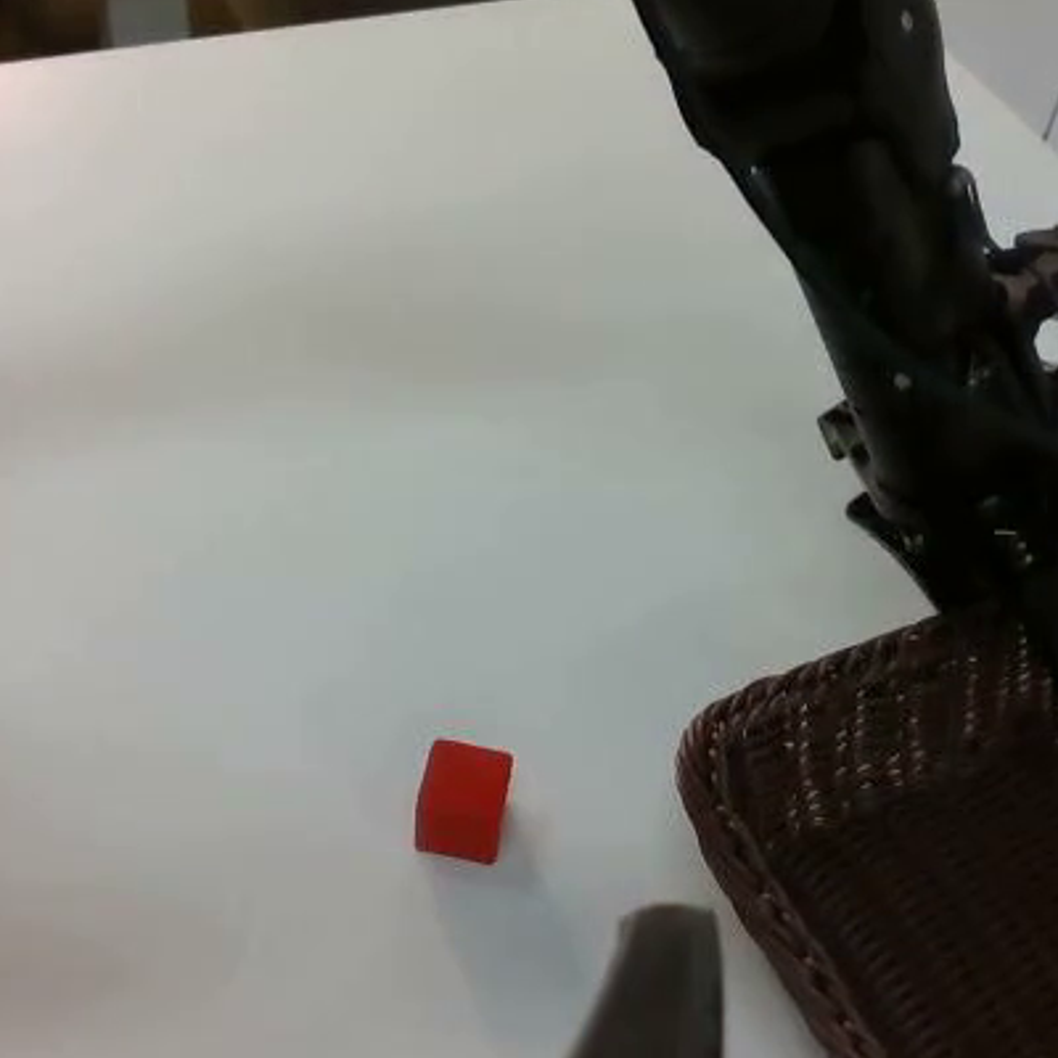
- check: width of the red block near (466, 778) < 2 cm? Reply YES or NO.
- NO.
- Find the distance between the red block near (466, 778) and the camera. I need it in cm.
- The camera is 57 cm from the red block near (466, 778).
